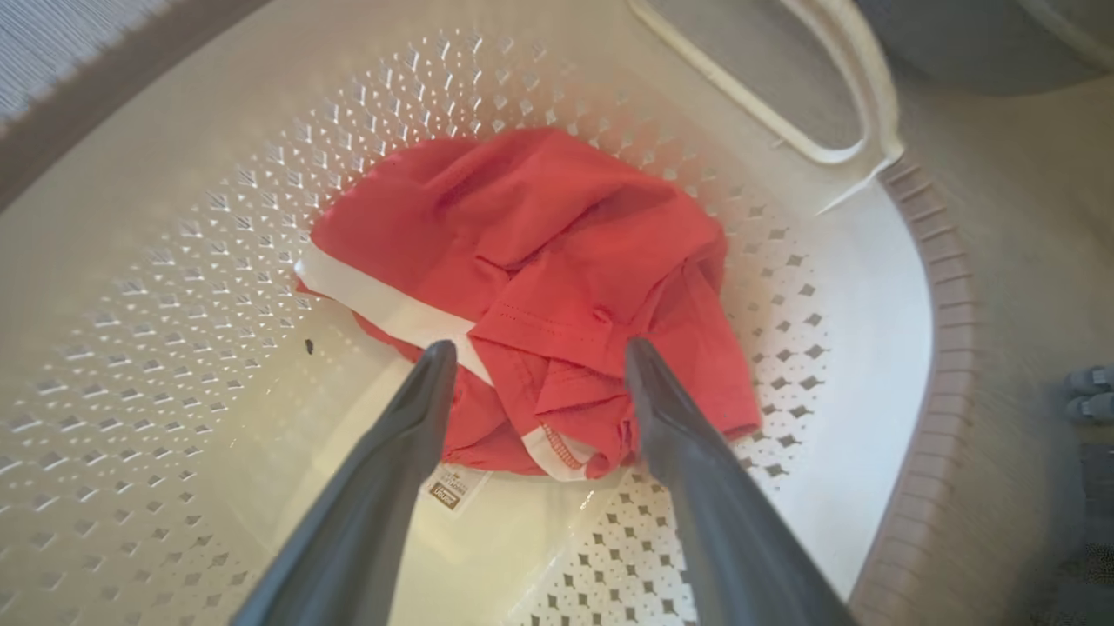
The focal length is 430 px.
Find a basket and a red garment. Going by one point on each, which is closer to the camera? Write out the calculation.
Basket: at (949, 287), depth: about 12.6 cm
Red garment: at (540, 226), depth: about 19.8 cm
Compare the depths: 12.6 < 19.8
Answer: basket
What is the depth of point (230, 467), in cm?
20.6
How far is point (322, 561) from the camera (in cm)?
5.7
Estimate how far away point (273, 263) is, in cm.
18.2
